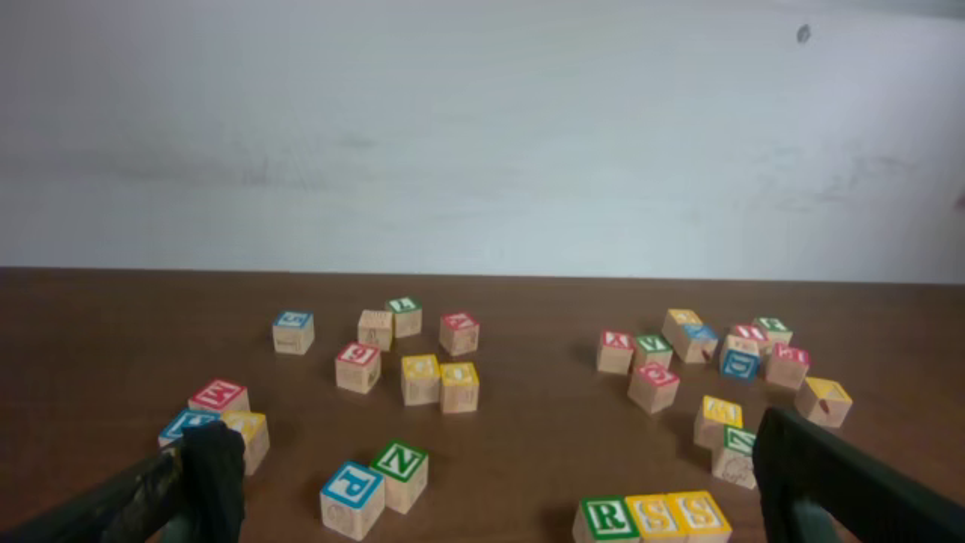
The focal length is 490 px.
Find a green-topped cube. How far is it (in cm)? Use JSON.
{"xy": [400, 462], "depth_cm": 33.0}
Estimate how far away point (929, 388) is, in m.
0.521
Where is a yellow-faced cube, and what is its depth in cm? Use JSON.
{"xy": [419, 367], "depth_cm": 42.6}
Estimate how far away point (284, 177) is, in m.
0.579
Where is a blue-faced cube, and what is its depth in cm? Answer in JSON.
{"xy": [353, 492], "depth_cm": 30.5}
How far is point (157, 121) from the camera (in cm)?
53.4
